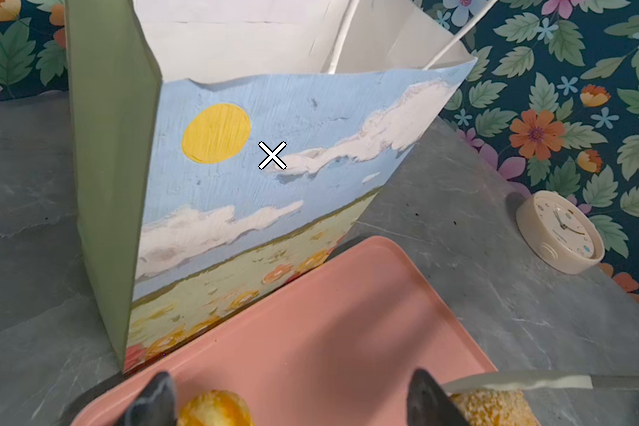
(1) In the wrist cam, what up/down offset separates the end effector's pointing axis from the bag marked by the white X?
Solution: up by 0.8 cm
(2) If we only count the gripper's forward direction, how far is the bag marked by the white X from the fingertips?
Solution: ~11.1 cm
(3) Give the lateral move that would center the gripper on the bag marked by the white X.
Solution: left by 0.9 cm
